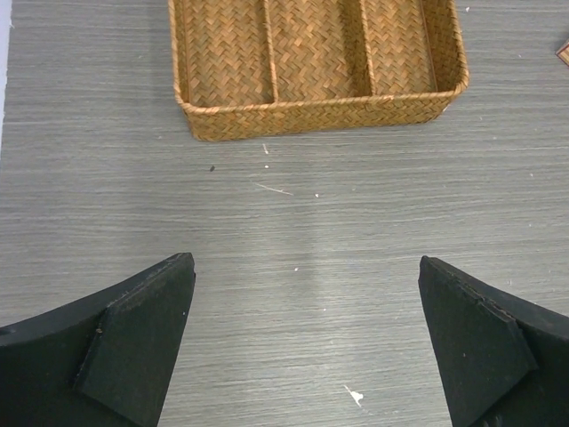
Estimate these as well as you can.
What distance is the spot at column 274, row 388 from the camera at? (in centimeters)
34.5 centimeters
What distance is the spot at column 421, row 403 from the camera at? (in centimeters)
34.5 centimeters
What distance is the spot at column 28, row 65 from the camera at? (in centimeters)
38.6 centimeters
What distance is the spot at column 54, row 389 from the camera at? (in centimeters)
7.1 centimeters
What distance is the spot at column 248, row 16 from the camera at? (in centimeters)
39.5 centimeters
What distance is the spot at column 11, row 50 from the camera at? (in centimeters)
38.8 centimeters
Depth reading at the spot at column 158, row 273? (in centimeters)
12.1 centimeters
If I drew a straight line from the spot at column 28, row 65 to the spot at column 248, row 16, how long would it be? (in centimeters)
21.9 centimeters
